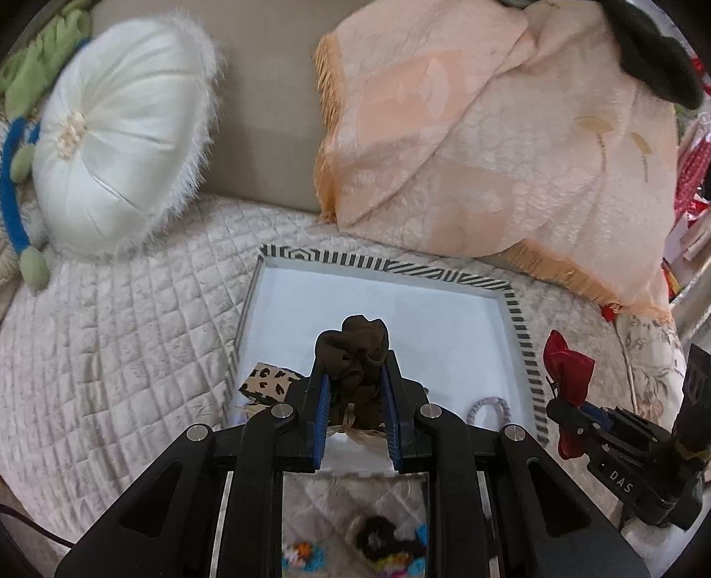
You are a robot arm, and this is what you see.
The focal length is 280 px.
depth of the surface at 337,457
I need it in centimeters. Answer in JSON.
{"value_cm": 22}
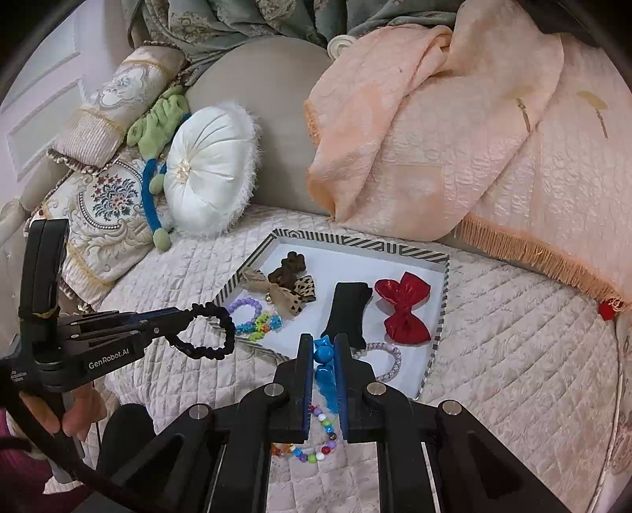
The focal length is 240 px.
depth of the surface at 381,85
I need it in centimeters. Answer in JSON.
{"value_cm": 30}
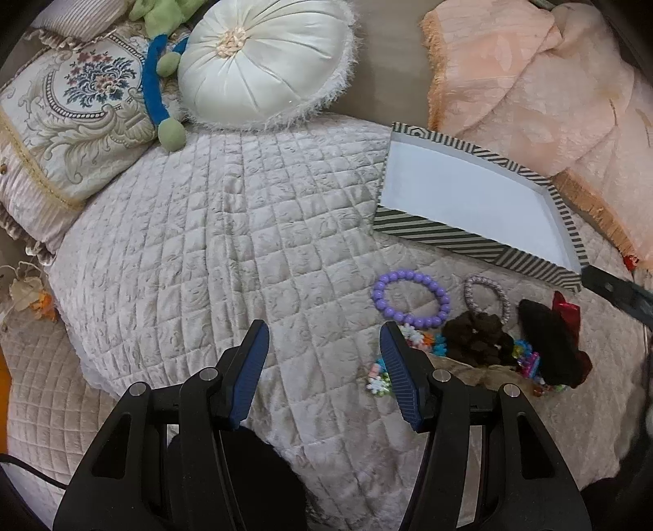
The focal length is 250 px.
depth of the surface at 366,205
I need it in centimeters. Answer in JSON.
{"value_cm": 29}
